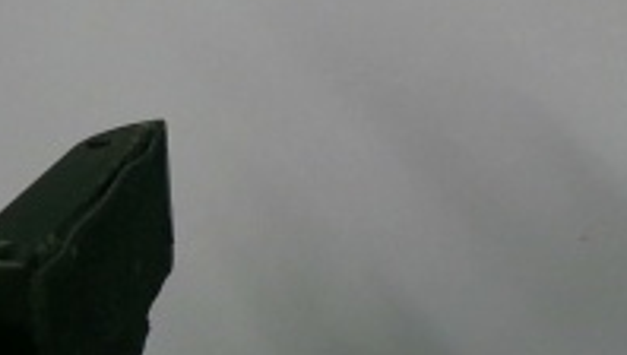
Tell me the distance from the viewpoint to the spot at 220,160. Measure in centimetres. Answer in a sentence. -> In camera coordinates, the spot at 220,160 has a depth of 17.2 centimetres.
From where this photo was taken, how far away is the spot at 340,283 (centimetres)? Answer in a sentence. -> Along the camera's viewing axis, the spot at 340,283 is 15.5 centimetres out.
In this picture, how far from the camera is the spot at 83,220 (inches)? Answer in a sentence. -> From the viewpoint of this photo, the spot at 83,220 is 2.9 inches away.
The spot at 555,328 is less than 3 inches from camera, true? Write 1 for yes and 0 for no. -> 0
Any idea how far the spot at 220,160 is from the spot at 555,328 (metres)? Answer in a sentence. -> The distance of the spot at 220,160 from the spot at 555,328 is about 0.087 metres.
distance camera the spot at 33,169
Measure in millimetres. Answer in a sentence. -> The spot at 33,169 is at a depth of 174 millimetres.
